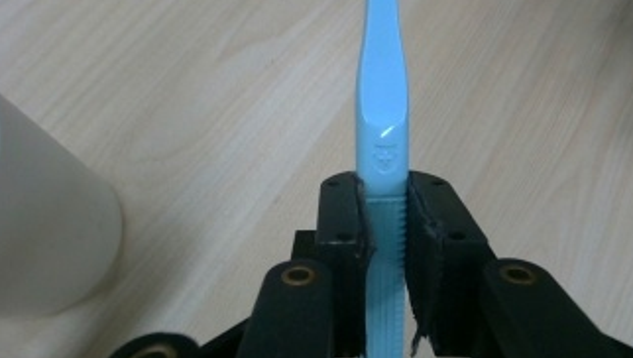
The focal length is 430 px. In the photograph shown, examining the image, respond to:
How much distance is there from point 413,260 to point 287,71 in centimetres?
17.0

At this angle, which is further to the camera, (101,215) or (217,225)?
(217,225)

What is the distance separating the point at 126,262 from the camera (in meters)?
0.203

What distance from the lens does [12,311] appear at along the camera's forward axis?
0.154 meters

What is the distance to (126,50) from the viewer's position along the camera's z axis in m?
0.238

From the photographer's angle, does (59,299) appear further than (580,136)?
No

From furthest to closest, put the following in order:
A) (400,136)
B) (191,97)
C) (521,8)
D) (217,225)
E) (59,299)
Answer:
(521,8) → (191,97) → (217,225) → (59,299) → (400,136)

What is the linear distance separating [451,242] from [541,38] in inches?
9.28

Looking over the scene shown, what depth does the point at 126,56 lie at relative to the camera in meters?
0.237

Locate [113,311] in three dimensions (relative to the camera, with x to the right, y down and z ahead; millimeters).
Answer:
(-90, 59, 196)

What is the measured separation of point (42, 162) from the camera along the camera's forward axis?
132mm

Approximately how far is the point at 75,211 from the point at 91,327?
0.235 ft

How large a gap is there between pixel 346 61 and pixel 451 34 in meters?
0.067

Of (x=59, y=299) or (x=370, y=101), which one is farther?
(x=59, y=299)

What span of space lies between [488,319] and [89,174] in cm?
16.6

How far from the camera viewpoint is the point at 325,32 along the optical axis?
247 millimetres

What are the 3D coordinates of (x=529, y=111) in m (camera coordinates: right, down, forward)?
(0.123, -0.039, 0.237)

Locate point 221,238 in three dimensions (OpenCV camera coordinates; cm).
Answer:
(-4.5, 2.9, 20.8)

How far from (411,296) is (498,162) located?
0.160m

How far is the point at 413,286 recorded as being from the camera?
0.297ft

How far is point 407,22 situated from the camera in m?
0.252

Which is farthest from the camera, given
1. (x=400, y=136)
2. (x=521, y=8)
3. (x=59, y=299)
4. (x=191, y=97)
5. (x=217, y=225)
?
(x=521, y=8)

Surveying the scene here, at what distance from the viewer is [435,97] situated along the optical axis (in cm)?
23.7
